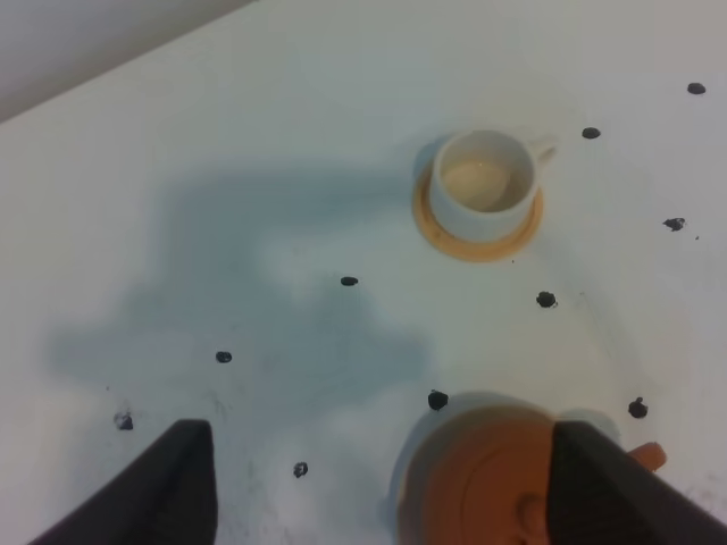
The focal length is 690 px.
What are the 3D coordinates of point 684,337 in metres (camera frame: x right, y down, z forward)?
(0.173, 0.038, 0.373)

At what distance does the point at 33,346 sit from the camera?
0.398 meters

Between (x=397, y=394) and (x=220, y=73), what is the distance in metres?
0.253

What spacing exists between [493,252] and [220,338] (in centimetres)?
16.3

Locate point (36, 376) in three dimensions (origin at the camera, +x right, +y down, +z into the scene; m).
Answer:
(-0.181, 0.061, 0.390)

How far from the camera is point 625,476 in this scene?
0.318ft

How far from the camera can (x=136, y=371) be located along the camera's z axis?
387 millimetres

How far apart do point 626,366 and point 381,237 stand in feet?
0.500

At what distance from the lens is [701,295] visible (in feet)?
1.253

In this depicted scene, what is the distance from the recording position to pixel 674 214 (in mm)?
404

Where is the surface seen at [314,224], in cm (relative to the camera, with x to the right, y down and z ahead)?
(-2.8, -2.6, 41.8)

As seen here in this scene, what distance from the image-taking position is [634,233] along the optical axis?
0.401 meters

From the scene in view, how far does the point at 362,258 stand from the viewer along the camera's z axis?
0.406 metres

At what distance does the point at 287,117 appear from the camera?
1.488ft

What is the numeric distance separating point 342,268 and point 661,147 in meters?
0.207

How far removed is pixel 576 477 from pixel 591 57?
40.5cm

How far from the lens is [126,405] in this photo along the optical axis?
0.379 m

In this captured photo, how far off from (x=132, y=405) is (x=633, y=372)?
0.882 ft
